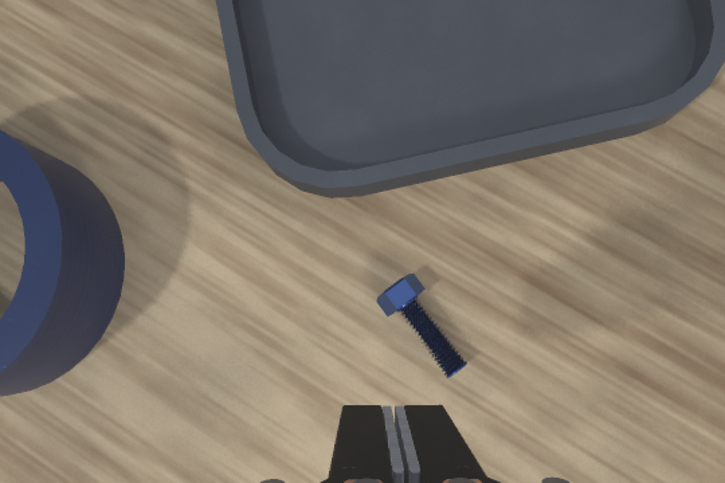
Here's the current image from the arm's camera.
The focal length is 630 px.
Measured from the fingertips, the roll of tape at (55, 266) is 13.0 cm away.
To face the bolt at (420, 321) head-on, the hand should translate 1.6 cm to the right and 1.6 cm up.
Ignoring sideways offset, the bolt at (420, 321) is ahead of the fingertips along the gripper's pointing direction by 8.4 cm.
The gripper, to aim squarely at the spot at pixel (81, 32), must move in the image up.
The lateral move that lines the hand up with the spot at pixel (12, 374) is 12.5 cm to the left.
